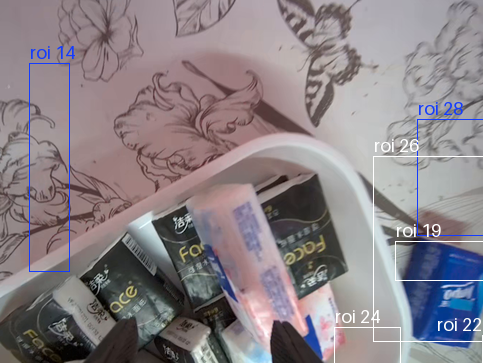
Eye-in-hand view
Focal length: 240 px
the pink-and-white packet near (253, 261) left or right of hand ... right
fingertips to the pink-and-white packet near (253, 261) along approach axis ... 3 cm
